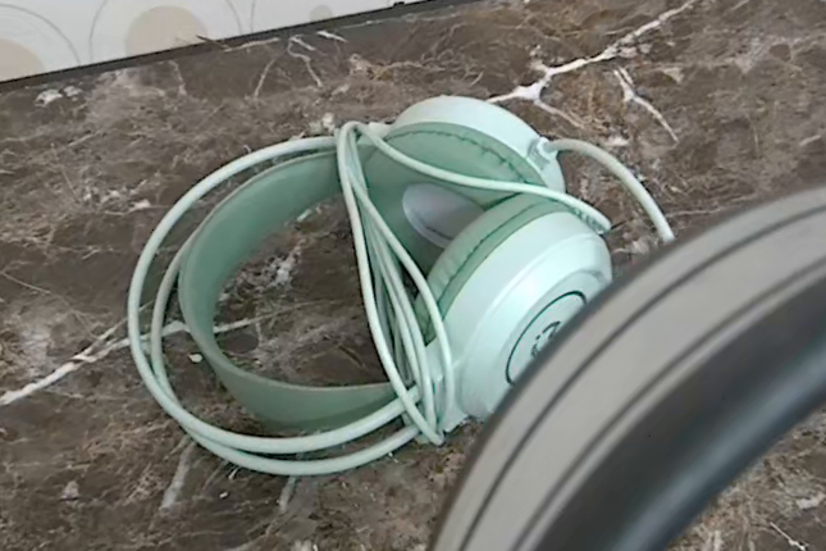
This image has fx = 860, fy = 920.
the matte mint-green headphones seen at x=452, y=187 longest visible dimension ... 30.7 centimetres
